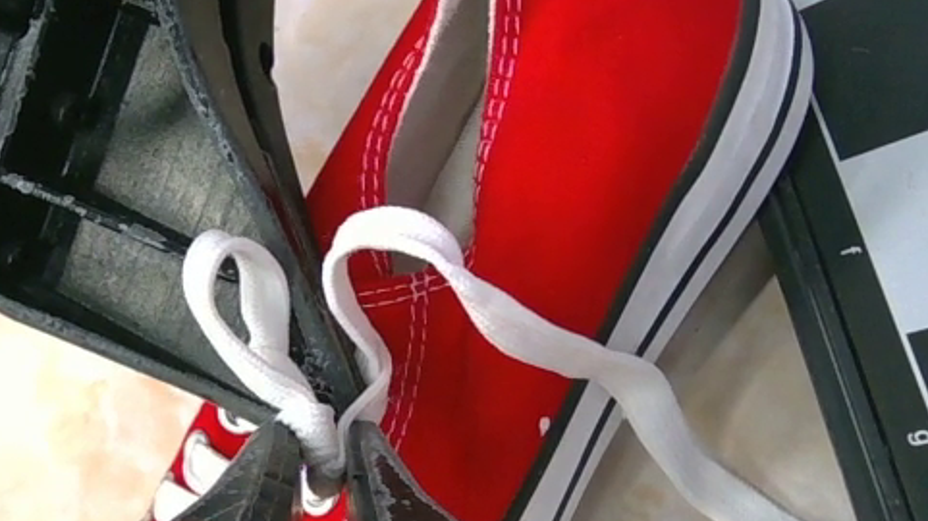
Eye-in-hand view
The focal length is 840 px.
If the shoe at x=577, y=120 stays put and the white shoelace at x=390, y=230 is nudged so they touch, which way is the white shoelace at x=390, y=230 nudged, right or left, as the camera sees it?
right
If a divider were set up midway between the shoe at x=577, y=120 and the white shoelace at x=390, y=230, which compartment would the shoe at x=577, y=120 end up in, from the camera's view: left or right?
right
